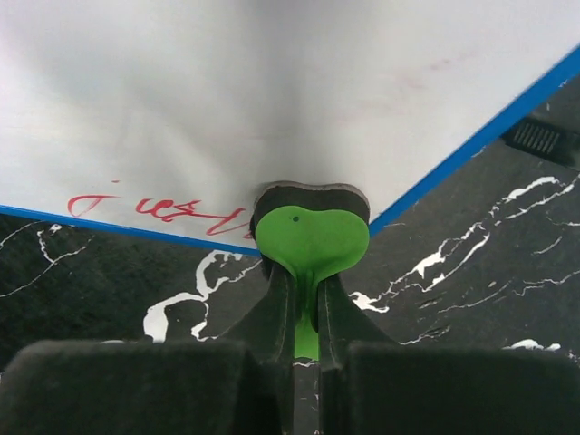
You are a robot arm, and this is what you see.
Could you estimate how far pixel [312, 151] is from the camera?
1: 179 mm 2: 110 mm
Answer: 2
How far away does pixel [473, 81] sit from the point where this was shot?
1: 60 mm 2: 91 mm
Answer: 2
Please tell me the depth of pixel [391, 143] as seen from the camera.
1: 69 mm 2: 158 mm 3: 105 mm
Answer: 3
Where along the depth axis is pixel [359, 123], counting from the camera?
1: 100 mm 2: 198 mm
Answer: 1
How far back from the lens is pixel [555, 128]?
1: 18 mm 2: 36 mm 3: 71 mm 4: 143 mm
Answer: 4
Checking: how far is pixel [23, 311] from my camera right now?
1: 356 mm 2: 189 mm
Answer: 2
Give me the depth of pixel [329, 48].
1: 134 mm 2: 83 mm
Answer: 2
